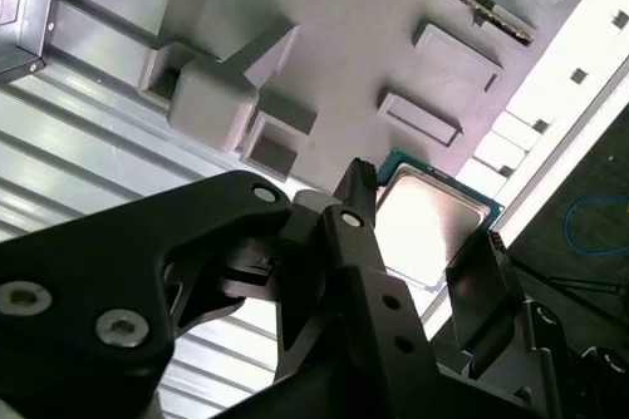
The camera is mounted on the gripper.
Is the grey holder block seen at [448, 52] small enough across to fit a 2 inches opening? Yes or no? Yes.
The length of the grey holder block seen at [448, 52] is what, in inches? The length of the grey holder block seen at [448, 52] is about 2.2 inches.
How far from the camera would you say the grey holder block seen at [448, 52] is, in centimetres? The grey holder block seen at [448, 52] has a depth from the camera of 30.6 centimetres.
